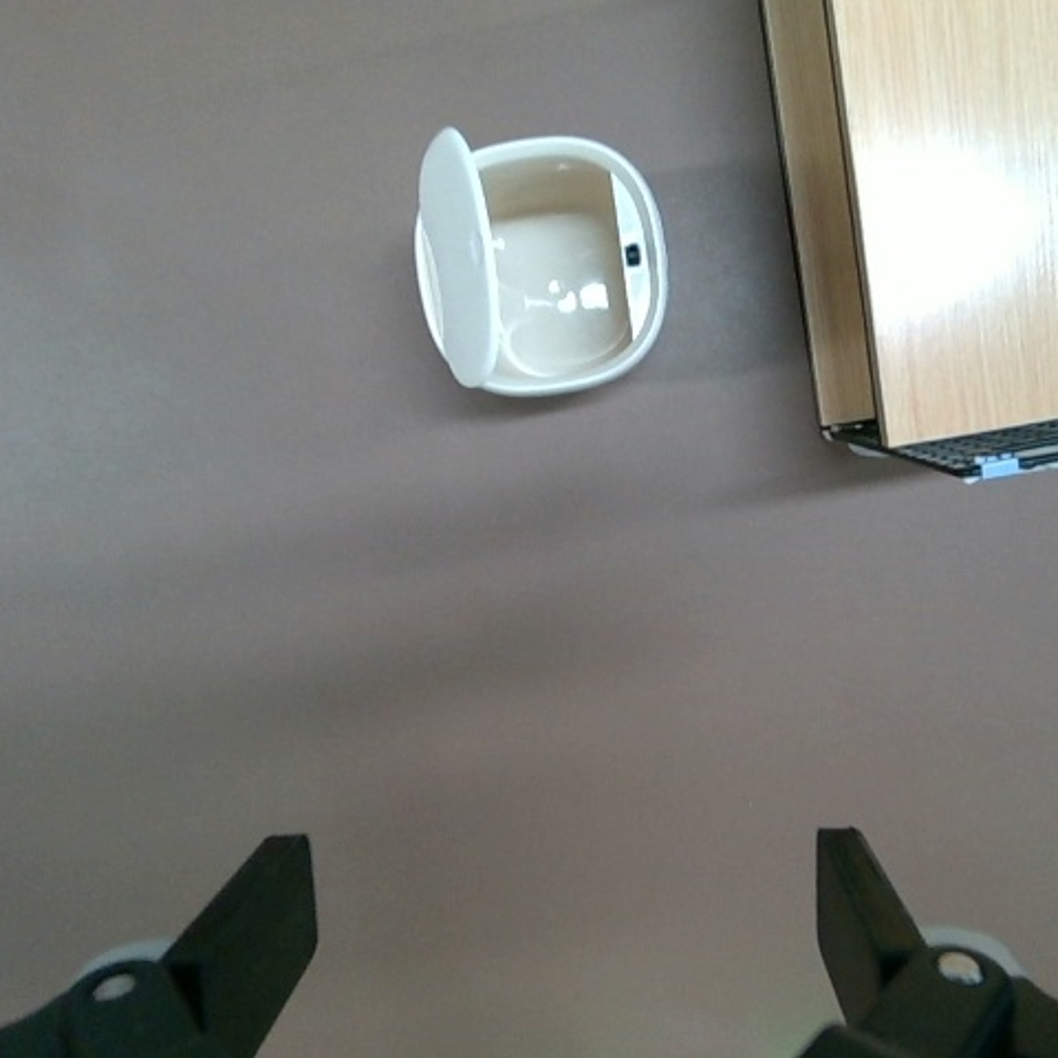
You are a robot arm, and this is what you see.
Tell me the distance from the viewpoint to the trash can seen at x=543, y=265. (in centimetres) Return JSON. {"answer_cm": 57.0}
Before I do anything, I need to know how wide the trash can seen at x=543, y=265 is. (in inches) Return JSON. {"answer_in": 5.2}
